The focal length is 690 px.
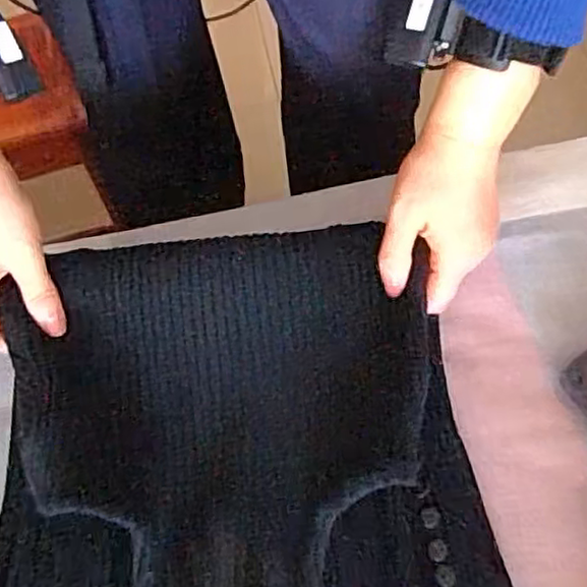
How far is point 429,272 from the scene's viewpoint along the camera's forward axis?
1.470ft

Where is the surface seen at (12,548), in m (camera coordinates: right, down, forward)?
(-0.162, 0.147, 0.399)

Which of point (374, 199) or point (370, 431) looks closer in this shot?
point (370, 431)

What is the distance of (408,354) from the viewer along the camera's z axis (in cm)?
43.9

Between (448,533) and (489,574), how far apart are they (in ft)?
0.10

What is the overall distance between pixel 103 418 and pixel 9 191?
0.15m

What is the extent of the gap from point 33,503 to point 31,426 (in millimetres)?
45

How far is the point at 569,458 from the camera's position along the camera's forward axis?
42.3 centimetres

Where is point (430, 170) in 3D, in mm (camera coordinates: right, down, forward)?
(85, -76, 425)

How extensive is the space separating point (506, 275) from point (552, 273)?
34 millimetres

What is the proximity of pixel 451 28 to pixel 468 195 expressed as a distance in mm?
101

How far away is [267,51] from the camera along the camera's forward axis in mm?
800

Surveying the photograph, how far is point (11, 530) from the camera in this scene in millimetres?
404

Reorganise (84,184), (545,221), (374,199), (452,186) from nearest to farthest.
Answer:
(452,186) → (545,221) → (374,199) → (84,184)

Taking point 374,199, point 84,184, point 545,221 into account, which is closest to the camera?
point 545,221

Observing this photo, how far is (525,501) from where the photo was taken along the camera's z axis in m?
0.41

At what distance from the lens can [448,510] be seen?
0.41m

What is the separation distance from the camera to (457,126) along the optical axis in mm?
417

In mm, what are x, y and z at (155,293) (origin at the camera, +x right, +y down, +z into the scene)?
(-92, 0, 456)

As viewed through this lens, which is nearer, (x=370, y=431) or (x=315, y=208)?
(x=370, y=431)

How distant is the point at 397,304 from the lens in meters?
0.45

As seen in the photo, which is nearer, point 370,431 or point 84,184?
point 370,431

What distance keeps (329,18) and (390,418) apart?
0.33 metres
